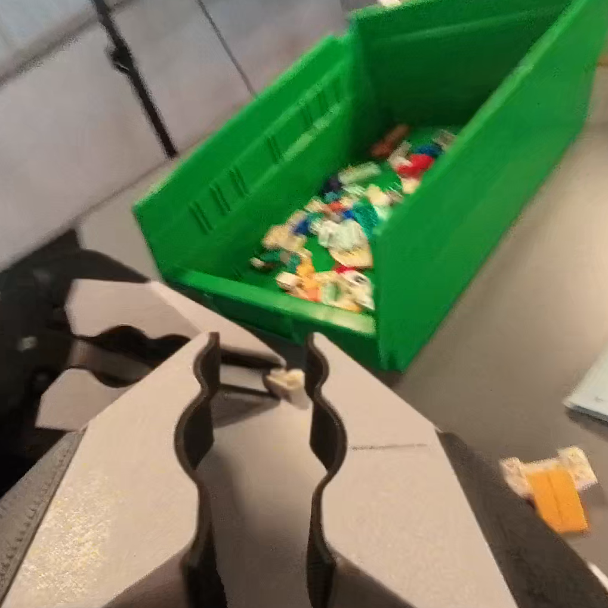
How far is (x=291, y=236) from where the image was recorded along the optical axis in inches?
16.87

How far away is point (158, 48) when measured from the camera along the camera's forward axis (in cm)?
262.7

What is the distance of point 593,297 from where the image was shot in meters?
0.28

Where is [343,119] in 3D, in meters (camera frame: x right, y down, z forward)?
(0.033, -0.165, 0.485)

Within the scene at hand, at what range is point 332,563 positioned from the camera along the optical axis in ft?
0.22

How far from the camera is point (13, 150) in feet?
8.27

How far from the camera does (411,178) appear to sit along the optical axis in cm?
43.4

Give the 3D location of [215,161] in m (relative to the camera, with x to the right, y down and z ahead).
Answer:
(-0.072, -0.107, 0.394)

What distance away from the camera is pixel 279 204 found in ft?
1.45

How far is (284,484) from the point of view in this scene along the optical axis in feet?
0.84

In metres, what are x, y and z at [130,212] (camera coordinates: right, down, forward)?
(-0.234, -0.116, 0.645)

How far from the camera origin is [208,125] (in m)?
2.89
